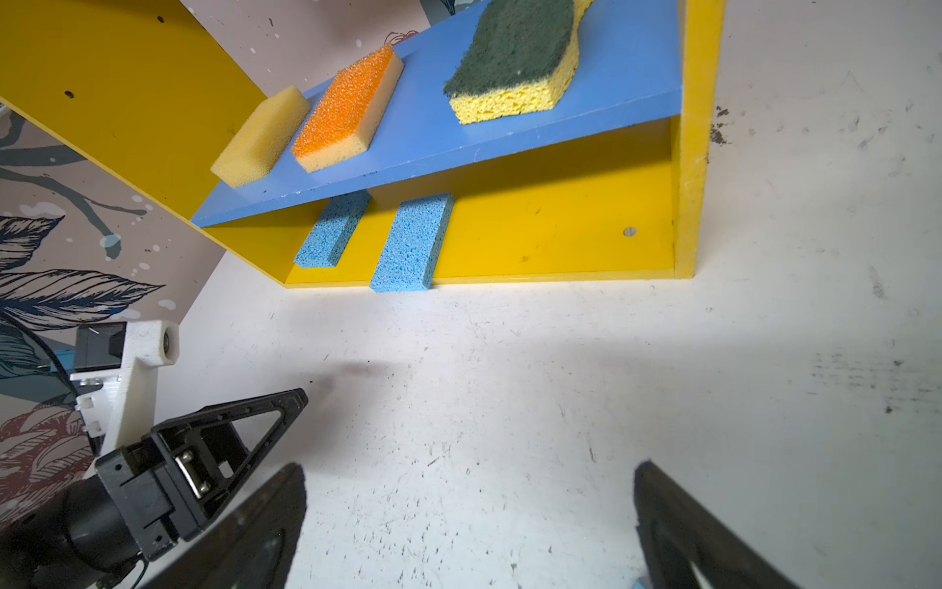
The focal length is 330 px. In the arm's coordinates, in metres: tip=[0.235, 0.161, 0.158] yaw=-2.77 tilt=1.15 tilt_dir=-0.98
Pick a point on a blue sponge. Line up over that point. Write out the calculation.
Blue sponge: pixel (417, 234)
Spot straight below the gripper: (575, 522)
Error right in the image ≈ -0.124 m
Error up in the image ≈ 0.257 m
Image right, in the arm's axes = (cos(yaw), sin(yaw)) = (cos(-2.77), sin(-2.77)) = (-0.932, -0.363)
Image up, in the arm's axes = (-sin(yaw), cos(yaw)) = (0.363, -0.932)
Move = error right × image right + error up × image up = -0.124 × (-0.932, -0.363) + 0.257 × (0.363, -0.932) = (0.209, -0.195) m
Target = tip + move = (0.235, 0.161) + (0.209, -0.195) = (0.444, -0.034) m
Distance to move = √(0.209² + (-0.195)²) = 0.286 m
Lined up before moving (within 0.02 m)? 0.286 ≥ 0.02, so no
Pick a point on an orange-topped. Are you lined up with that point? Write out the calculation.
Orange-topped: pixel (338, 131)
Spot straight below the gripper: (575, 522)
Error right in the image ≈ -0.104 m
Error up in the image ≈ 0.222 m
Image right, in the arm's axes = (cos(yaw), sin(yaw)) = (cos(-2.77), sin(-2.77)) = (-0.932, -0.363)
Image up, in the arm's axes = (-sin(yaw), cos(yaw)) = (0.363, -0.932)
Move = error right × image right + error up × image up = -0.104 × (-0.932, -0.363) + 0.222 × (0.363, -0.932) = (0.178, -0.169) m
Target = tip + move = (0.235, 0.161) + (0.178, -0.169) = (0.413, -0.008) m
Distance to move = √(0.178² + (-0.169)²) = 0.245 m
Lined up (within 0.02 m)? 0.245 ≥ 0.02, so no
